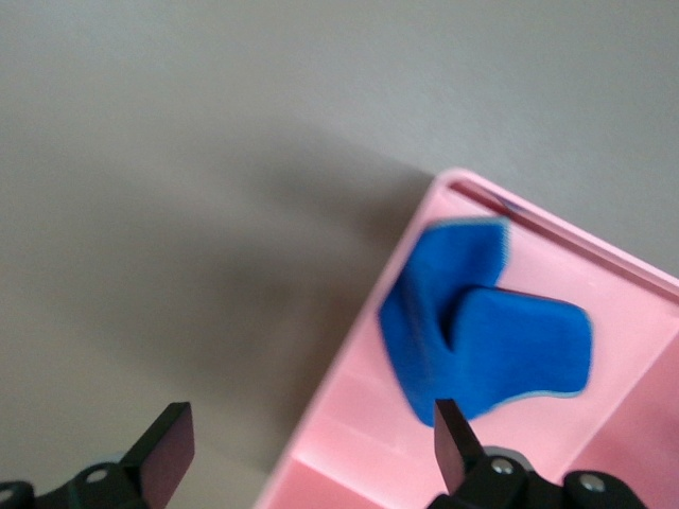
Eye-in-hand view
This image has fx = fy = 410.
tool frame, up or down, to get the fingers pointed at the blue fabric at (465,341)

down

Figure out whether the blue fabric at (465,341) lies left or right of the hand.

right

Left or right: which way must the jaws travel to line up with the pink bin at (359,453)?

right

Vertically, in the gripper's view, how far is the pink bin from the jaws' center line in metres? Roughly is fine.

down: 0.15

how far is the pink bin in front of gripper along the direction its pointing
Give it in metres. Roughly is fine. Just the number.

0.21

